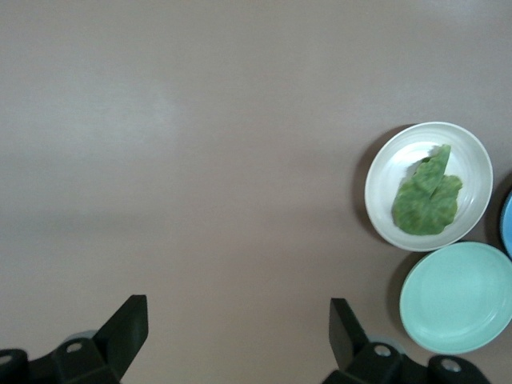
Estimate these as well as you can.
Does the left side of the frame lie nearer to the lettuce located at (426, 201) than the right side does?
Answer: No
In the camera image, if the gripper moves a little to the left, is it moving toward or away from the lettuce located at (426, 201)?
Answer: Away from
